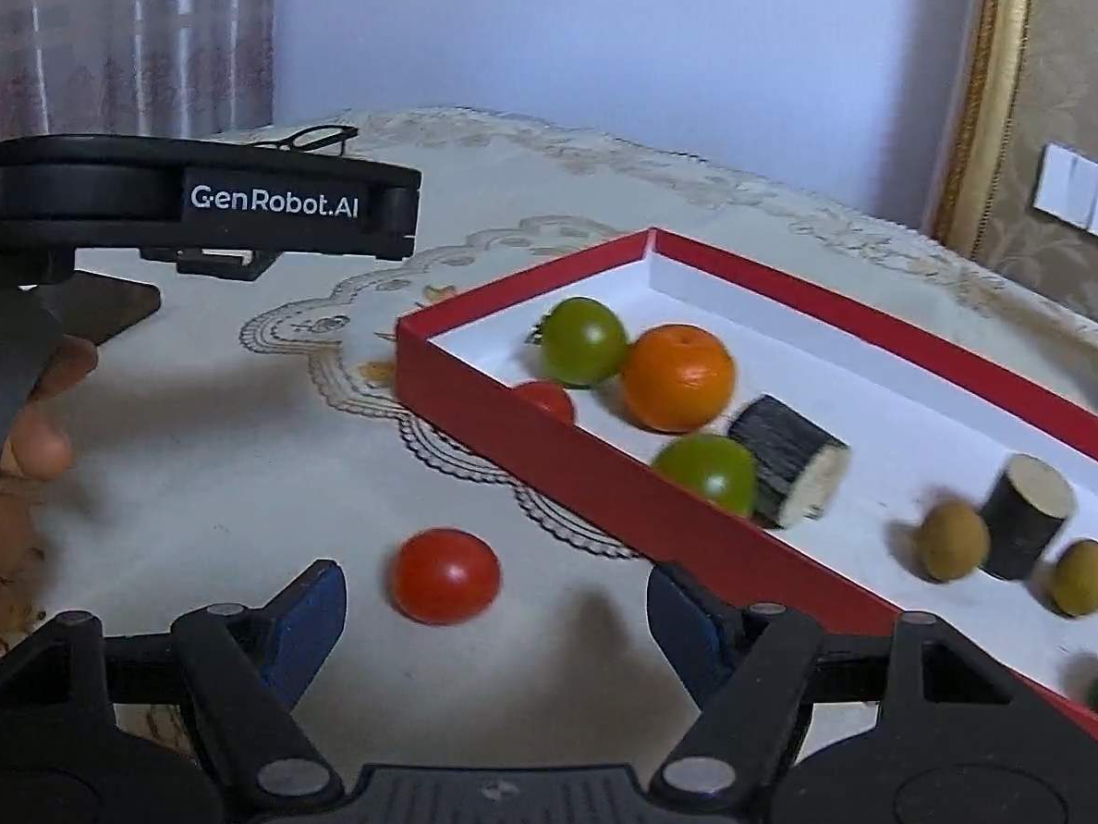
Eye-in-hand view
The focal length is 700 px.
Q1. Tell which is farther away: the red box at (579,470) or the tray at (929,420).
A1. the tray

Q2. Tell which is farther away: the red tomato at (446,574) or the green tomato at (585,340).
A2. the green tomato

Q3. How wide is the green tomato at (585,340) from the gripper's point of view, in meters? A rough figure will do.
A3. 0.03 m

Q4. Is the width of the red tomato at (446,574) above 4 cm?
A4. no

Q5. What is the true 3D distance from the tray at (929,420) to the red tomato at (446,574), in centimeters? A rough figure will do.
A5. 24 cm

